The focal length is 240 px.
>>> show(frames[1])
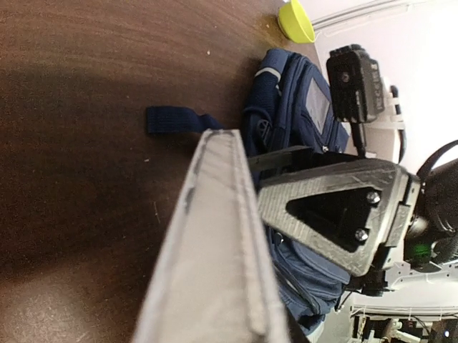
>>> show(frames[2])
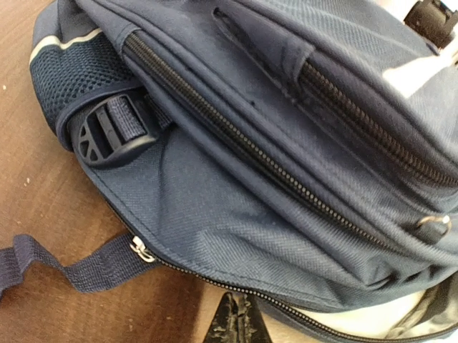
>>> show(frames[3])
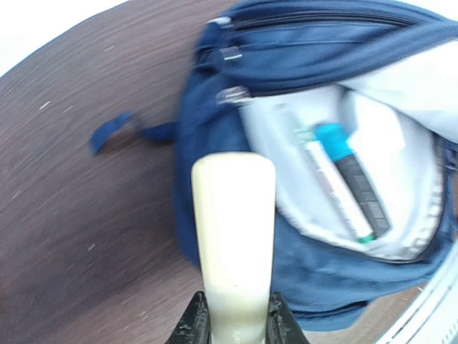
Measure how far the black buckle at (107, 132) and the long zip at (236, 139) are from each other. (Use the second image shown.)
6 centimetres
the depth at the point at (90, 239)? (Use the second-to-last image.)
12 centimetres
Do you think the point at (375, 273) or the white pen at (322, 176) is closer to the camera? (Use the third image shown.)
the point at (375, 273)
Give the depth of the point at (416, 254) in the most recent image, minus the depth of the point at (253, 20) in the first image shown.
-20 centimetres
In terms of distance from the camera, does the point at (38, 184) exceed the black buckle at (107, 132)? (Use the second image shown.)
yes
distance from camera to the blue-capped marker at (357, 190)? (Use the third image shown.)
18 centimetres
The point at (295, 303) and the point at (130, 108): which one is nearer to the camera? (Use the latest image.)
the point at (295, 303)
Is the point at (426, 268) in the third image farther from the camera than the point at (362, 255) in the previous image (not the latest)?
yes
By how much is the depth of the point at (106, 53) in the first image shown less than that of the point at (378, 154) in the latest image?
3 centimetres
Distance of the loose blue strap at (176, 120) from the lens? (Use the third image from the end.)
20 centimetres
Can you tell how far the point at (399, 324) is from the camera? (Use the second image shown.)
11 centimetres
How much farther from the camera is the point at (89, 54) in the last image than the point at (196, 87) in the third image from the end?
8 centimetres
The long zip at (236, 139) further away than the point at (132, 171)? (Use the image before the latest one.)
no
